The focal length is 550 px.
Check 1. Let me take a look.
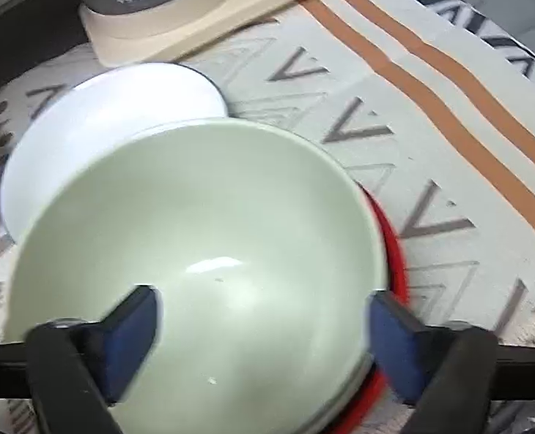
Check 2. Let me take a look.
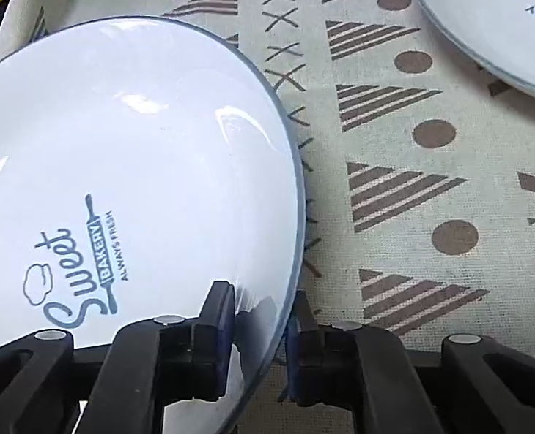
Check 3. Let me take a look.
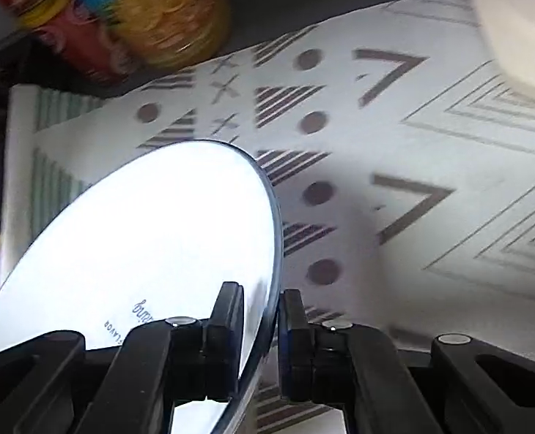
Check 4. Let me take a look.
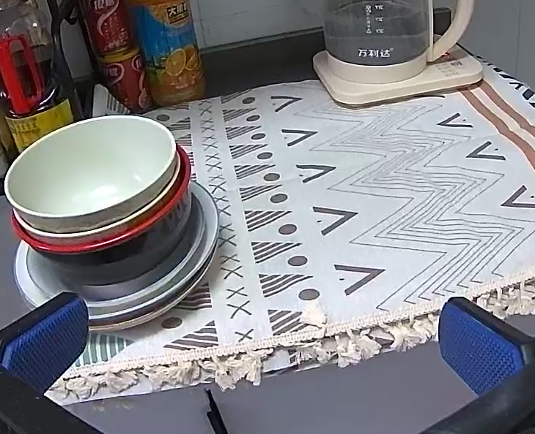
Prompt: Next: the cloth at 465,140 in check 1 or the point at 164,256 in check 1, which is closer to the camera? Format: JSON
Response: {"value": "point at 164,256 in check 1"}

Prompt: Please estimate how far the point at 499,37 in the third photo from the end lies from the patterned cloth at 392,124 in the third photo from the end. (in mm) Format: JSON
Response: {"value_mm": 73}

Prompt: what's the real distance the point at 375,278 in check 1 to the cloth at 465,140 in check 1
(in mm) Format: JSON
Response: {"value_mm": 170}

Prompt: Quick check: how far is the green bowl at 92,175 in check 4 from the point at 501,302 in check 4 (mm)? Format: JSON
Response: {"value_mm": 387}

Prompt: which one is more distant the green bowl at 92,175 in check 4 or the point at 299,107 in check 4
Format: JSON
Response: {"value": "point at 299,107 in check 4"}

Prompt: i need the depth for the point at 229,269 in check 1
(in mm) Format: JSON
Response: {"value_mm": 265}

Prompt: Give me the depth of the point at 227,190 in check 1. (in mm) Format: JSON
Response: {"value_mm": 248}

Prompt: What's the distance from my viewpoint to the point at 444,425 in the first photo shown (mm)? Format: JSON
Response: {"value_mm": 66}

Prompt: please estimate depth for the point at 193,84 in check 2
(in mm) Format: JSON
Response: {"value_mm": 183}

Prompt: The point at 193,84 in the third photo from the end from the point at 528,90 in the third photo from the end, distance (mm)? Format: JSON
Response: {"value_mm": 128}

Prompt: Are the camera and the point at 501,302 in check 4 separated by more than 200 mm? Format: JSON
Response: {"value": true}

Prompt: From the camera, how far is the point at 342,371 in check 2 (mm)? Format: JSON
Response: {"value_mm": 96}

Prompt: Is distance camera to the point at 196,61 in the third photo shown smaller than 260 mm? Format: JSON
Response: {"value": false}

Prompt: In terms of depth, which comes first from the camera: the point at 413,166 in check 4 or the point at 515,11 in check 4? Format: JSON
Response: {"value": "point at 413,166 in check 4"}

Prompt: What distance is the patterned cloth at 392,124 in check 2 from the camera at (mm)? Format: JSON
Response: {"value_mm": 219}

